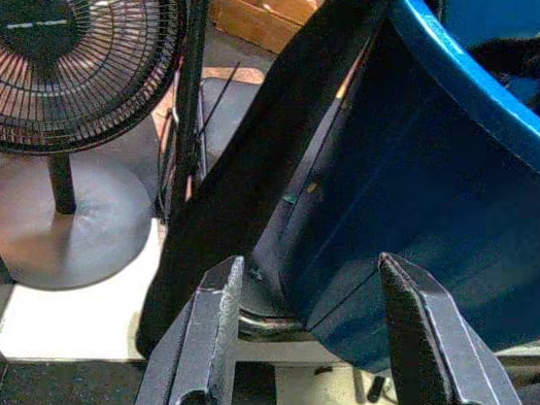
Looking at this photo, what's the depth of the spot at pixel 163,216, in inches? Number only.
33.9
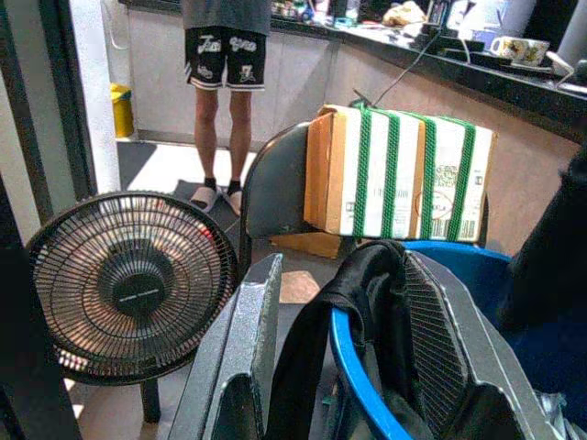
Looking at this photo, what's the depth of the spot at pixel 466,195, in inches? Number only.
20.2
